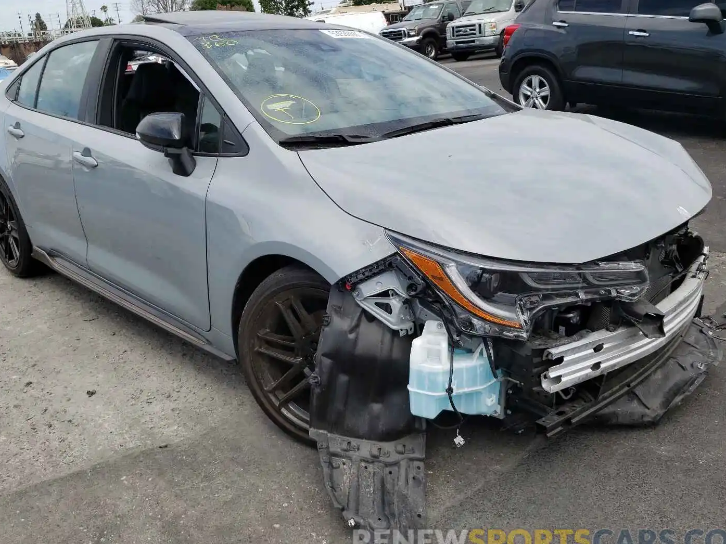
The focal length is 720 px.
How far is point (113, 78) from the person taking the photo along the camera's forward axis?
153 inches

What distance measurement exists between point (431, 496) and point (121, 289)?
209 cm

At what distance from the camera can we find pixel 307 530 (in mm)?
2551

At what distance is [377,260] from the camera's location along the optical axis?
249 centimetres

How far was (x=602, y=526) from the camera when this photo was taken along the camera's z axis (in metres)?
2.46

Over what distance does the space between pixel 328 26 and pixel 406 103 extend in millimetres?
900

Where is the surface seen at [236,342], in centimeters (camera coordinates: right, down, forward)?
(-55, 31, 316)

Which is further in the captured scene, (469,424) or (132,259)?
(132,259)

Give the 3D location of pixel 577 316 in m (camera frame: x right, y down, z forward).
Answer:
(0.75, 0.16, 2.54)

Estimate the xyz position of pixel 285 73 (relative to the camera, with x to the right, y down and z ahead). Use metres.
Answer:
(-0.36, -0.92, 3.33)

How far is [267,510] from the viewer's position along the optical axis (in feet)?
8.75

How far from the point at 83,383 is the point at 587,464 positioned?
249 centimetres

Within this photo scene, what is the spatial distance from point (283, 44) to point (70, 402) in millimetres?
2045

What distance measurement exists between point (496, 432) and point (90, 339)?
249 cm

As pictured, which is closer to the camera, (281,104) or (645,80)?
(281,104)

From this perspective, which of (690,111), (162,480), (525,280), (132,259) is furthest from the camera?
(690,111)

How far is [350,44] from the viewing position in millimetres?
3826

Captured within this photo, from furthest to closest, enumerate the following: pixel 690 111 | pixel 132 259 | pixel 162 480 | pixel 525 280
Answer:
pixel 690 111 → pixel 132 259 → pixel 162 480 → pixel 525 280

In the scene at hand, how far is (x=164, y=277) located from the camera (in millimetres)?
3442

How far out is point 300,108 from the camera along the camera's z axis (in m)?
3.15

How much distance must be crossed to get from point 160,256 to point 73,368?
97 cm

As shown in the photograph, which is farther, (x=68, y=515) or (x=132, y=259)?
(x=132, y=259)

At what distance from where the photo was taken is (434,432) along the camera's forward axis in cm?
300
